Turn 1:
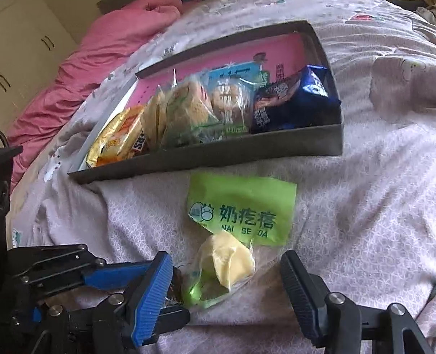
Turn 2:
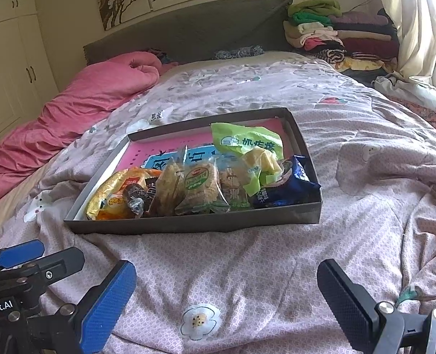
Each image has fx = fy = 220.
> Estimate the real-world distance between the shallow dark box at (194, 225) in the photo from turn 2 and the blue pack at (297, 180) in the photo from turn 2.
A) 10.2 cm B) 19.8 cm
A
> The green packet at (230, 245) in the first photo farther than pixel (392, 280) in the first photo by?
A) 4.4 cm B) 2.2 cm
A
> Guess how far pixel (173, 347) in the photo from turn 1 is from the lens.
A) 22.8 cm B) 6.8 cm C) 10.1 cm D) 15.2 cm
C
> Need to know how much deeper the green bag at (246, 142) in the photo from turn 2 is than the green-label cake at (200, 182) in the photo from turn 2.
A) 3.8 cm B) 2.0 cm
A
